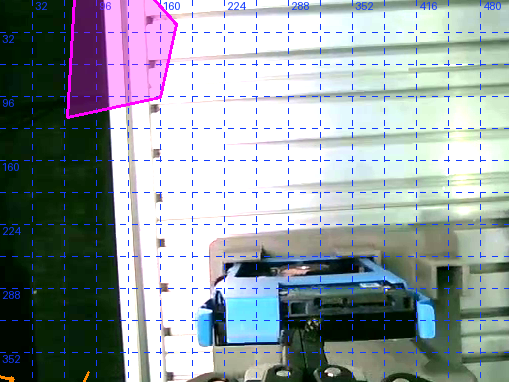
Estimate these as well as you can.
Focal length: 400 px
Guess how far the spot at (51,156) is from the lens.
119.8 cm
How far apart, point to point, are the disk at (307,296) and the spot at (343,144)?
18.3 cm
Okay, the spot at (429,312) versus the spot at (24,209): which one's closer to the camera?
The spot at (429,312)
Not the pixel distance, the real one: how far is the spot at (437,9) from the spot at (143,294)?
36.5 cm
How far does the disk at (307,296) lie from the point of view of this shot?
19.7 cm
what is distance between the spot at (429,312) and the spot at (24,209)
127.4 cm
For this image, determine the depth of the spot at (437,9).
33.9 cm
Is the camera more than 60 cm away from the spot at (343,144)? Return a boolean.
False
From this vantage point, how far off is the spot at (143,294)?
35.8 cm
